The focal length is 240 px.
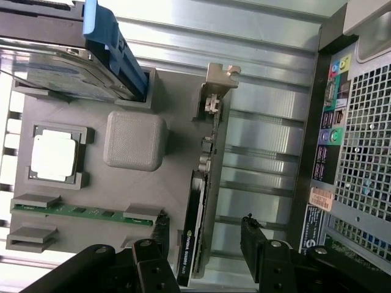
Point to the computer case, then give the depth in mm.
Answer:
[360, 122], 201 mm

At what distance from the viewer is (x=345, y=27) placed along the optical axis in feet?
0.694

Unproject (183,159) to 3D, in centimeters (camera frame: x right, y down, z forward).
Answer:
(-1.2, 1.1, 26.1)

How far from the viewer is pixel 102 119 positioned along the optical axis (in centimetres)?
25.4

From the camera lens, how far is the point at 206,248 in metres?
0.250

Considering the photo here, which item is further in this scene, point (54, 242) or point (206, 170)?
point (54, 242)

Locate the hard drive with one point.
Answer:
[55, 76]

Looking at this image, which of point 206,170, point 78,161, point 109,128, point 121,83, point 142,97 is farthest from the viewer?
point 78,161

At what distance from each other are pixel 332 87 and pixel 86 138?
0.828 ft

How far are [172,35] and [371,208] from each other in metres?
0.245

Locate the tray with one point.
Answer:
(177, 122)

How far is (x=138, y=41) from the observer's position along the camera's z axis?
0.864 feet

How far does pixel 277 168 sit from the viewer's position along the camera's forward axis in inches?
10.68

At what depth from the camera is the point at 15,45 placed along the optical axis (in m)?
0.109

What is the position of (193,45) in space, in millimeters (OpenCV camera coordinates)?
(-3, -115, 265)

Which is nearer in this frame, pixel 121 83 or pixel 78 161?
pixel 121 83

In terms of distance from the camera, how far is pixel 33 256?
0.873 feet

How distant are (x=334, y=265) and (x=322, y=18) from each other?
27.8 centimetres

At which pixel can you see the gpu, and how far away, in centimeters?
[190, 244], 18.9 centimeters

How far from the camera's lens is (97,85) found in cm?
17.4

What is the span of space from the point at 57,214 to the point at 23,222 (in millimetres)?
57
